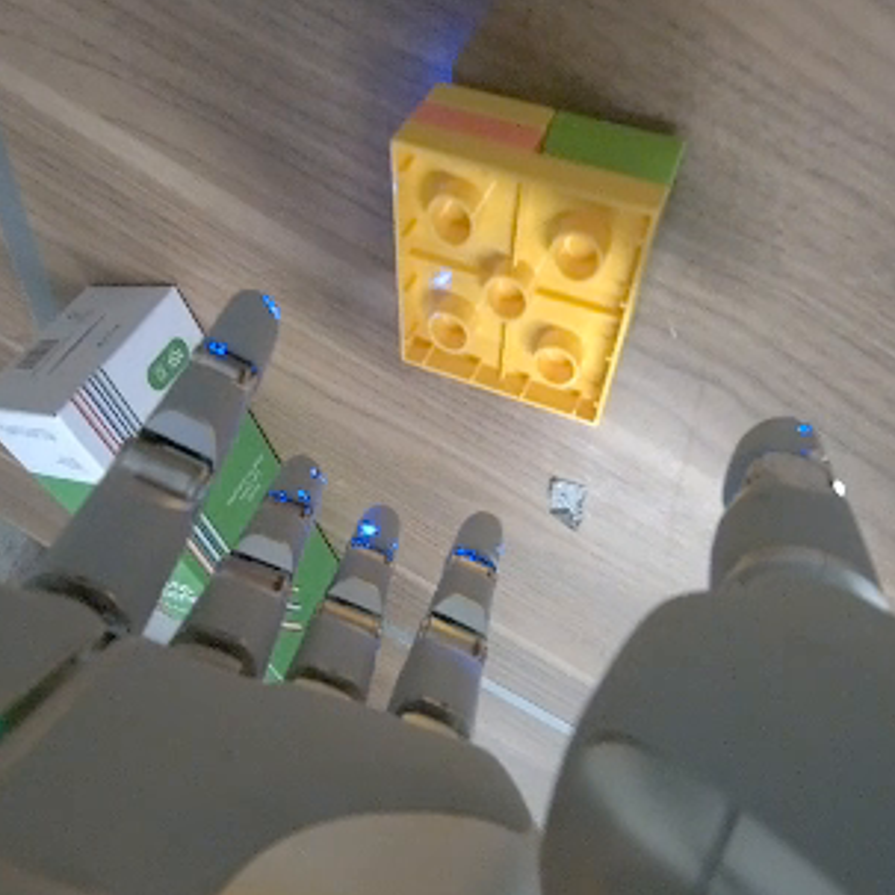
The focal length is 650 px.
### Jaw opening for the yellow lego? (in centimeters)
6.2

